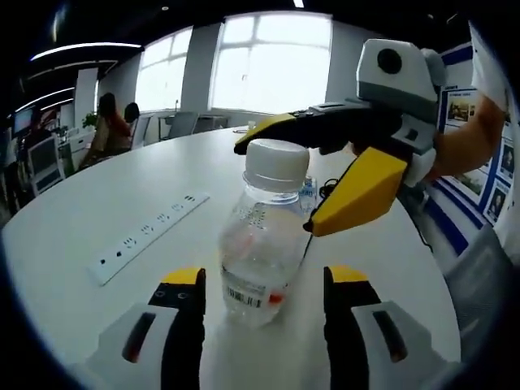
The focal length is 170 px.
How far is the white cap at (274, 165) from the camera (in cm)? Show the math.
Actual span ≈ 3.0 cm
Opposite edges: (246, 161), (306, 170)
Apparent span = √((306 − 246)² + (170 − 161)²) = 61 px
Distance from the camera = focal length × actual span ÷ apparent span = 170 × 3.0 ÷ 61 = 8.4 cm
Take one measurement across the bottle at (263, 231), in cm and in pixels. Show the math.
Actual span ≈ 4.8 cm
Opposite edges: (227, 221), (303, 244)
Apparent span = √((303 − 227)² + (244 − 221)²) = 79 px
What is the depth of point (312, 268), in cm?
23.4
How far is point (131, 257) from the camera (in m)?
0.186
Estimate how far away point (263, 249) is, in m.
0.090
